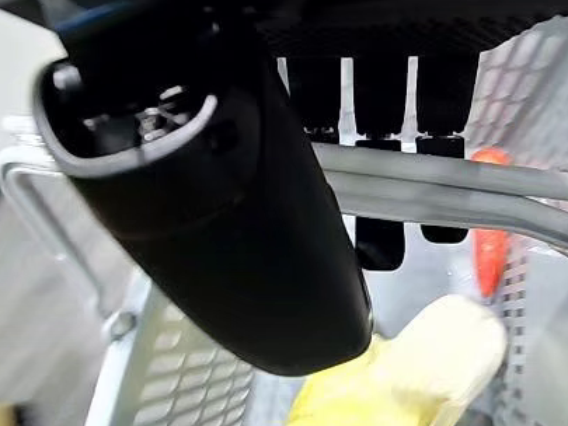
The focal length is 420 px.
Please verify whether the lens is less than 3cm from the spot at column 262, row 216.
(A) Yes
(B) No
(B) No
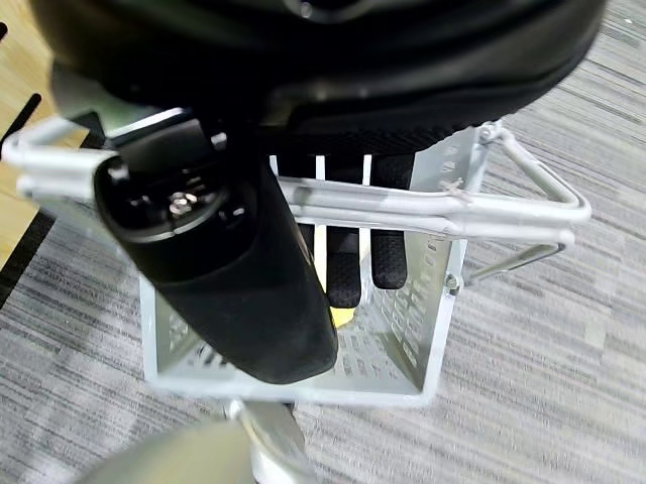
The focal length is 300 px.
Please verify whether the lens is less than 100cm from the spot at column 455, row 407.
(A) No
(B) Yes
(B) Yes
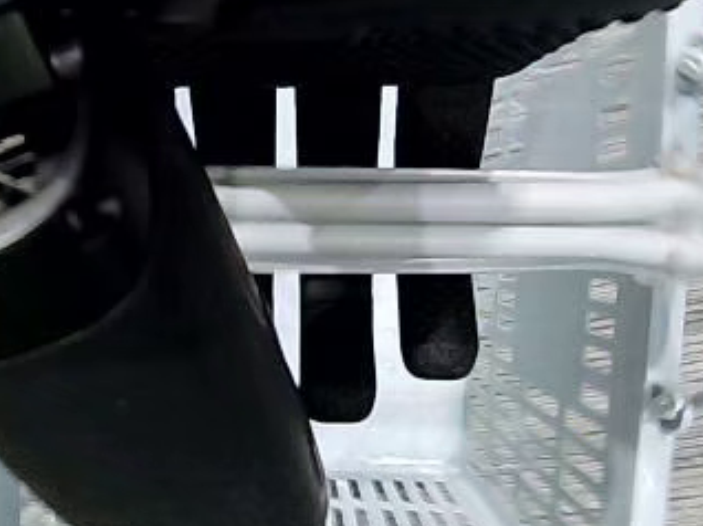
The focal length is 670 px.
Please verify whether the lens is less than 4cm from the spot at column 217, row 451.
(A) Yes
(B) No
(B) No
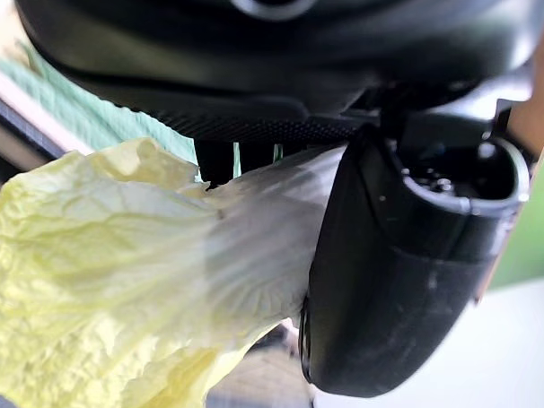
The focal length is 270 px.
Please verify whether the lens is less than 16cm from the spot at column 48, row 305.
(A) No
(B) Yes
(B) Yes
